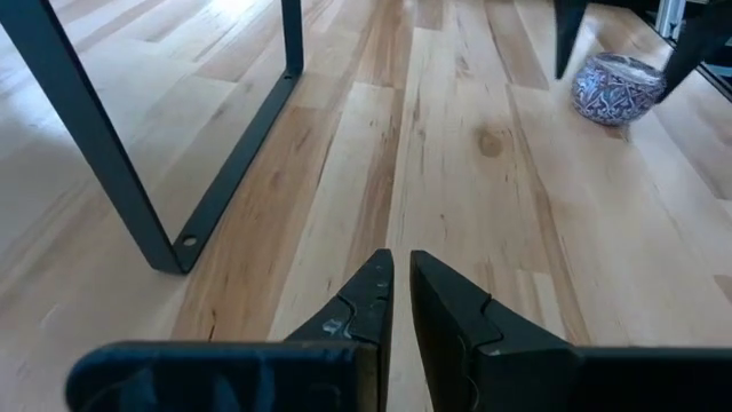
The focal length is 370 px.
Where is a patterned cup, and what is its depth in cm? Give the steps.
Pixel: (619, 86)
Edges: (579, 72), (650, 107)
Span in pixels = √((650 - 579)² + (107 - 72)²) = 79 px
Physical span ≈ 5.9 cm
Distance from the camera = focal length × physical span / span in pixels = 370 × 5.9 / 79 = 27.6 cm
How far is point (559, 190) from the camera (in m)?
0.237
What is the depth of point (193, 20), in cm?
35.9
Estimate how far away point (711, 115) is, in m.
0.332
